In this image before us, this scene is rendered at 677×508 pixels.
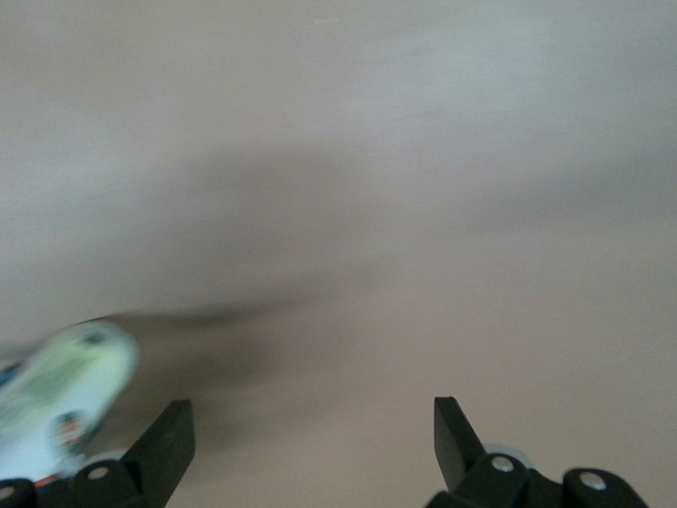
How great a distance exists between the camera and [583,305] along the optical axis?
386 mm

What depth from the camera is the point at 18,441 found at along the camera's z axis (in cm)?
29.3

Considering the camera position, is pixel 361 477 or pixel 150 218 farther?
pixel 361 477

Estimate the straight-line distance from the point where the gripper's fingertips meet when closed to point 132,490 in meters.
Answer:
0.078

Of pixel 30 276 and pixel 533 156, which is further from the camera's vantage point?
pixel 30 276

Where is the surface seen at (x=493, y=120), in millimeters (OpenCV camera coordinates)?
(126, -112, 337)

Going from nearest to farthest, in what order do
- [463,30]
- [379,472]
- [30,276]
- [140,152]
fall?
[463,30], [140,152], [30,276], [379,472]

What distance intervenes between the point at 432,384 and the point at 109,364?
0.979ft

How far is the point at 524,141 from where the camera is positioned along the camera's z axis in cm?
34.1

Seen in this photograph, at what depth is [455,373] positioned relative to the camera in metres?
0.408

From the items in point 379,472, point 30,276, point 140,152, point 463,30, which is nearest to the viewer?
point 463,30

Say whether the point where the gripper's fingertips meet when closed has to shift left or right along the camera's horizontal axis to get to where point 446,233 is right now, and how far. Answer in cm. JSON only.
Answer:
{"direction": "right", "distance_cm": 10.5}

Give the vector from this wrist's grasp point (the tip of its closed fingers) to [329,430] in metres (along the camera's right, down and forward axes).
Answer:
(-0.001, 0.124, 0.265)

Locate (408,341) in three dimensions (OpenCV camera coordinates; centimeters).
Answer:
(6.6, 8.3, 39.8)

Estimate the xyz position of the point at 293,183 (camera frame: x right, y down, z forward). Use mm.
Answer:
(-41, -62, 353)

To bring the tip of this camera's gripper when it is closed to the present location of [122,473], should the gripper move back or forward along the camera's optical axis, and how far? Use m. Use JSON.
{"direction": "back", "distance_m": 0.060}

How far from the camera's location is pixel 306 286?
14.99 inches

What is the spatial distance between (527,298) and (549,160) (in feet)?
0.419

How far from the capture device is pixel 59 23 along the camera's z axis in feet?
1.036

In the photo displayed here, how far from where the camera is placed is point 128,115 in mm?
336

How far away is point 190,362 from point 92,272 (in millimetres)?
125

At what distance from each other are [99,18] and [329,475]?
479 millimetres

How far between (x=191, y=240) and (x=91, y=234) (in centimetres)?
9.1

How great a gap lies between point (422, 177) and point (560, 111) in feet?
0.403

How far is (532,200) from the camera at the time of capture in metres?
0.356

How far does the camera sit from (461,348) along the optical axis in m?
0.400

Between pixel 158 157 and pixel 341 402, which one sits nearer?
pixel 158 157
